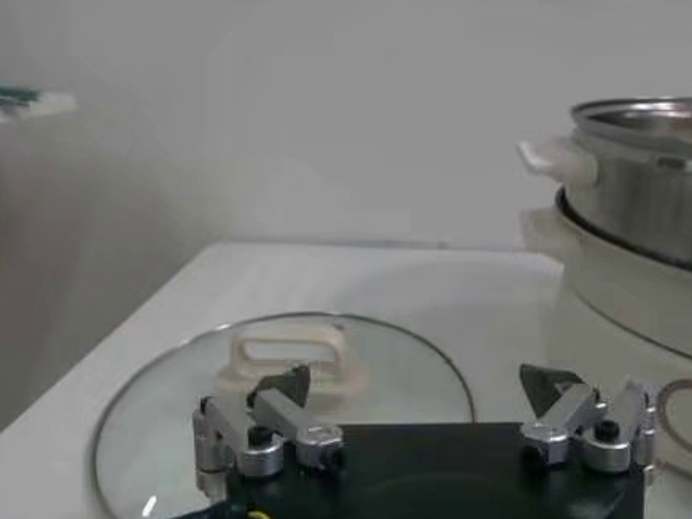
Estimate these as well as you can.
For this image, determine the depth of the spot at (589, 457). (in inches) 5.7 inches
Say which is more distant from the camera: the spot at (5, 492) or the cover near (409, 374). The cover near (409, 374)
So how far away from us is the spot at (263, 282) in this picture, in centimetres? 64.2 centimetres
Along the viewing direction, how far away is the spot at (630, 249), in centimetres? 31.3 centimetres
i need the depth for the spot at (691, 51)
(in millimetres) 580 millimetres
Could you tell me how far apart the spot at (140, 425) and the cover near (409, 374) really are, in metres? 0.214 metres
